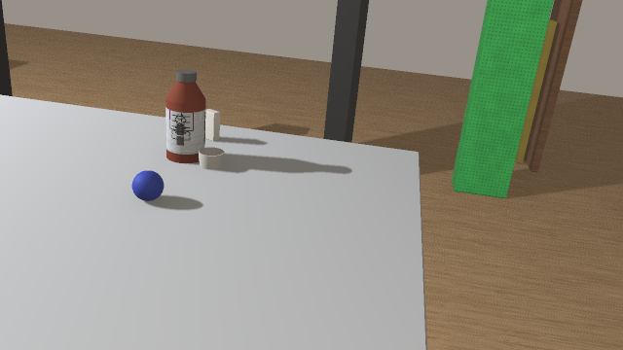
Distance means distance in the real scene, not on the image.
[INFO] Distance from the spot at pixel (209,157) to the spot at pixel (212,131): 13.4 centimeters
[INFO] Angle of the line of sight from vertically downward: 68°
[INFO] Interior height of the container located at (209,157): 1.7 centimeters
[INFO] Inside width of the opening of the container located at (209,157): 3.6 centimeters
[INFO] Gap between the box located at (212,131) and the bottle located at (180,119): 5.9 centimeters
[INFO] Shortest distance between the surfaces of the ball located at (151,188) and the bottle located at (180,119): 11.8 centimeters
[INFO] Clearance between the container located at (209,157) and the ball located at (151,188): 11.0 centimeters
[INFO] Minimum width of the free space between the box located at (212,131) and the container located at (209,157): 9.4 centimeters
